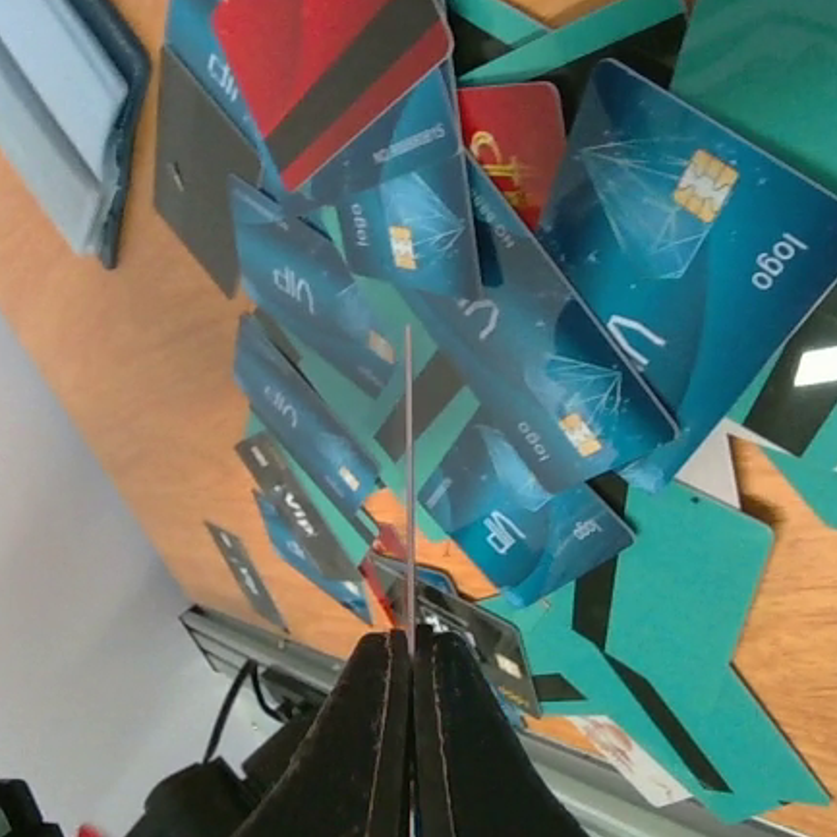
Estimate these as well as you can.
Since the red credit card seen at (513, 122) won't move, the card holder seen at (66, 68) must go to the right in the image to meet it.
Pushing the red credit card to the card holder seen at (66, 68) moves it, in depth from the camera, farther
